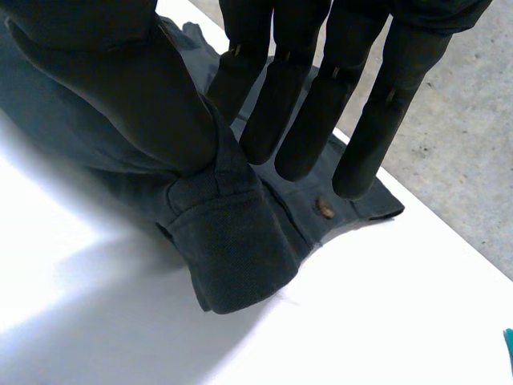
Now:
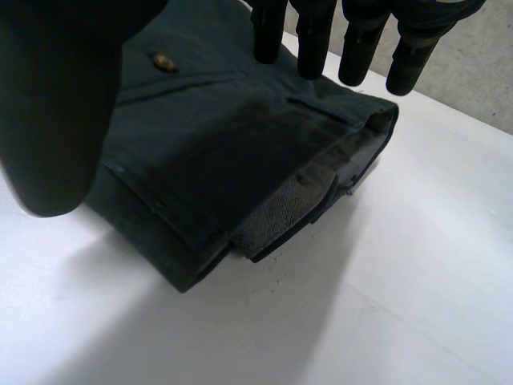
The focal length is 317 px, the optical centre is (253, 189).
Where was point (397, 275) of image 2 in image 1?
out of view
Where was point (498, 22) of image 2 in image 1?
[503, 163]
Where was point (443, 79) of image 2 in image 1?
[444, 195]
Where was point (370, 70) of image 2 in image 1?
[380, 166]
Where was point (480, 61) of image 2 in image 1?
[481, 191]
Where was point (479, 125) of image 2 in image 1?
[468, 250]
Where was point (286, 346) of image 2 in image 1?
out of view
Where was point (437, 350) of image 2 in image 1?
out of view
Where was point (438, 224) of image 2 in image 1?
[420, 362]
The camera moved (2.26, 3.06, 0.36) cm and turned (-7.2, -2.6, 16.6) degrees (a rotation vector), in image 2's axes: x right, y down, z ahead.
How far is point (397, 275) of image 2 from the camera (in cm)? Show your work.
Same point in image 1: out of view, so can't triangulate
Depth by eye ≈ 17.5 cm
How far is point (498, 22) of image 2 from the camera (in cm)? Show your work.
Same point in image 1: (503, 163)
Lens distortion: small
Corrected for the turn = (503, 163) rotated by (7.2, 2.6, -16.6) degrees = (511, 43)
Parallax in y = 43 − 22 = 21 px
Pixels from centre = 43 − 189 = -146 px
Depth = (focal length × move down − pixels from centre × move ahead) ÷ parallax = (317 × 3.06 − (-146) × 0.36) ÷ 21 = (970.02 − (-52.56)) ÷ 21 = 1022.58 ÷ 21 = 48.7 cm
